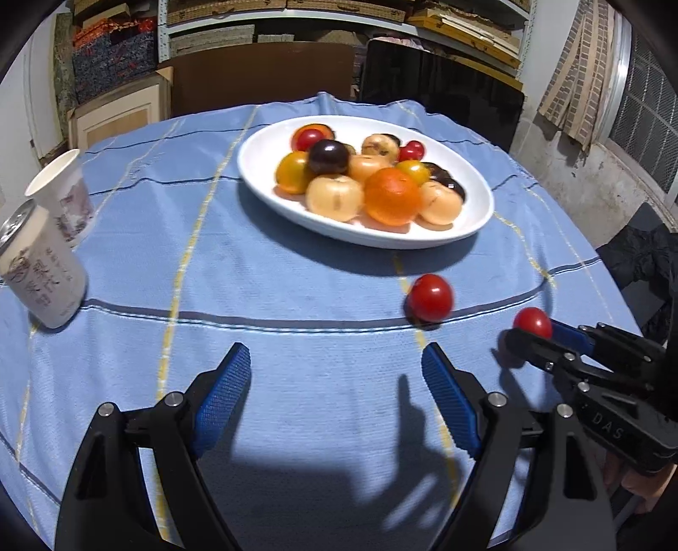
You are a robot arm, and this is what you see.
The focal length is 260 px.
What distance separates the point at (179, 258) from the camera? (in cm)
Around 17.1 cm.
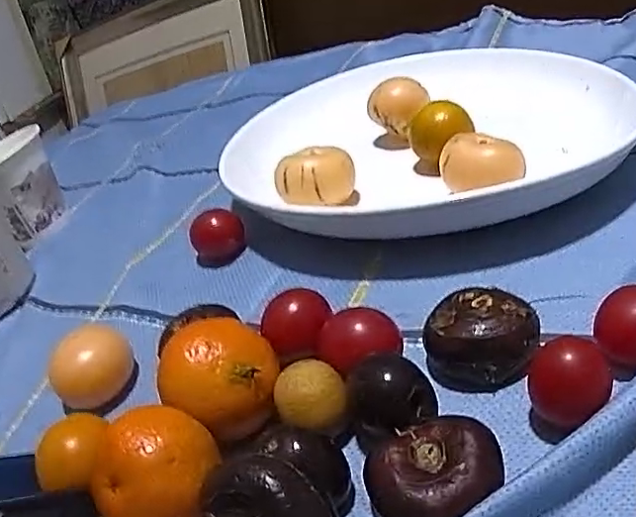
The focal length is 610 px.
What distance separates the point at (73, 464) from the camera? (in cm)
Around 19.7 cm.
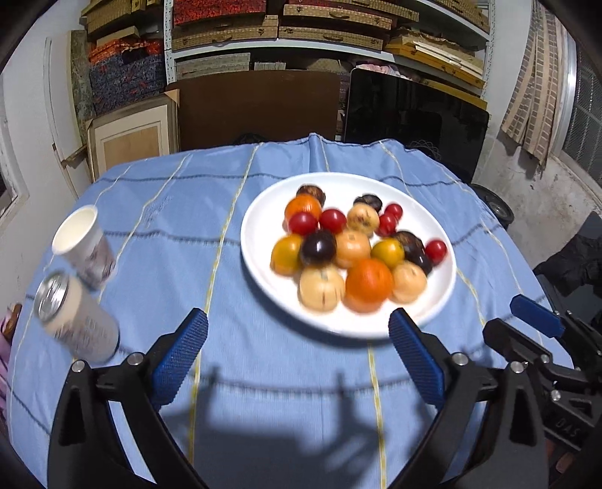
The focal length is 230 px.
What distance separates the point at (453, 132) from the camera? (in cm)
Around 102.2 cm.
